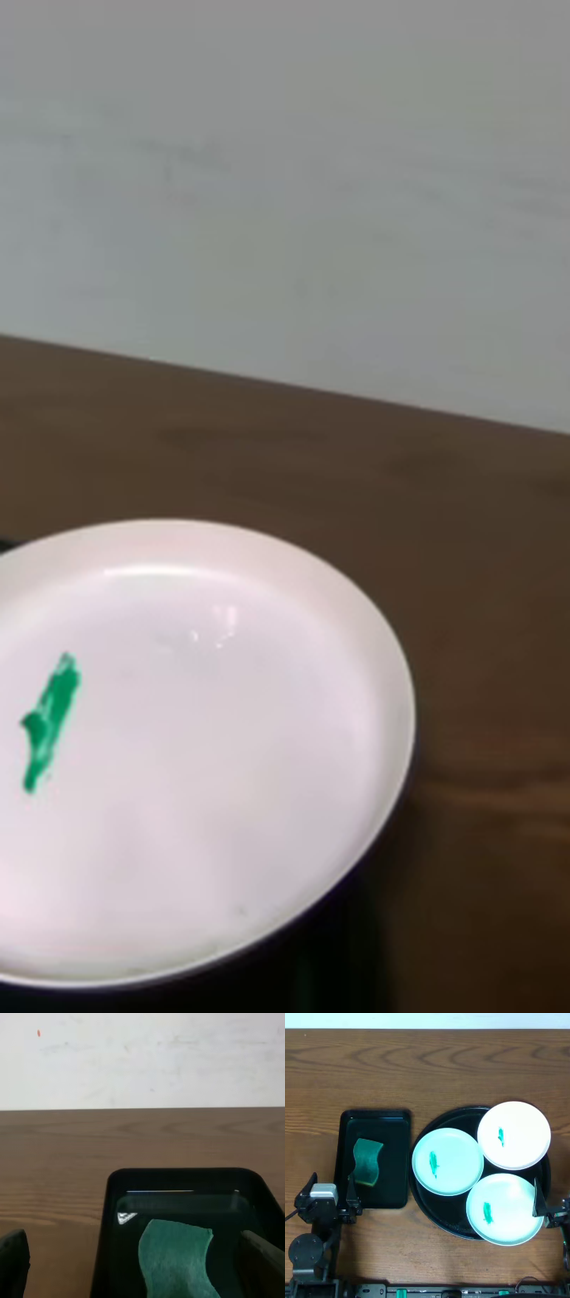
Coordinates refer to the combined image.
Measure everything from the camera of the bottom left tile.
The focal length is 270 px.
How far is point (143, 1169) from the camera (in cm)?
34.1
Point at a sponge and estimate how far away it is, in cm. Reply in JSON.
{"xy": [176, 1261], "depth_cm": 24.2}
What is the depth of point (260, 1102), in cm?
60.7
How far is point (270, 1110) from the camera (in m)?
0.594
